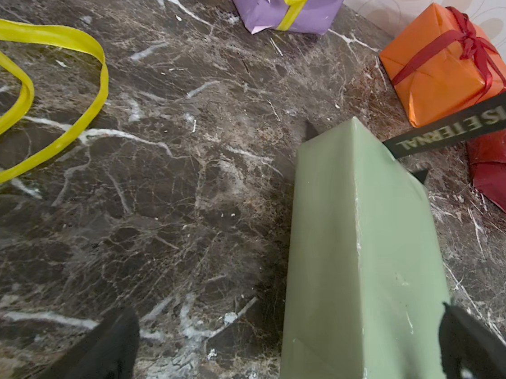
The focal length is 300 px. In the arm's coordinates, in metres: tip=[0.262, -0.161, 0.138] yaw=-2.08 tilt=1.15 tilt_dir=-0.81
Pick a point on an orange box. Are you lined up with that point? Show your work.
Orange box: pixel (445, 84)
Going straight down, the gripper lands at: (170, 346)
Error right in the image ≈ 0.299 m
Error up in the image ≈ 0.302 m
Image right, in the arm's axes = (cos(yaw), sin(yaw)) = (cos(-2.08), sin(-2.08)) = (-0.487, -0.873)
Image up, in the arm's axes = (-sin(yaw), cos(yaw)) = (0.873, -0.487)
Move = error right · image right + error up · image up = 0.299 · (-0.487, -0.873) + 0.302 · (0.873, -0.487) = (0.118, -0.408) m
Target = tip + move = (0.262, -0.161) + (0.118, -0.408) = (0.380, -0.569) m
Distance to move = √(0.118² + (-0.408)²) = 0.425 m
Lined up (within 0.02 m)? 0.425 ≥ 0.02, so no
